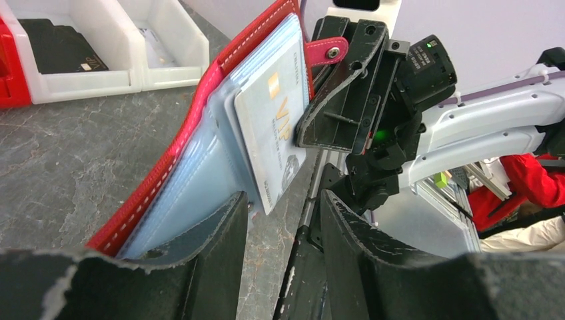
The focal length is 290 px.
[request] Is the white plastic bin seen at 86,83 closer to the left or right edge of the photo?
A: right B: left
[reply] B
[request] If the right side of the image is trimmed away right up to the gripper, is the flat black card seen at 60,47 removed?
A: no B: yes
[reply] A
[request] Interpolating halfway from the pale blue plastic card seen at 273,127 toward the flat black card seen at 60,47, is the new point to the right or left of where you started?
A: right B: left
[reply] B
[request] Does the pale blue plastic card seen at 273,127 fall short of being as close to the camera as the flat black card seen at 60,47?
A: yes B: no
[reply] B
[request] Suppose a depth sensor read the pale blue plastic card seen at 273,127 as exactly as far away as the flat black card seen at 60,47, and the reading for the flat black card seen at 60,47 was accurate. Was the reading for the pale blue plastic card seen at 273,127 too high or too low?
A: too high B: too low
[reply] A
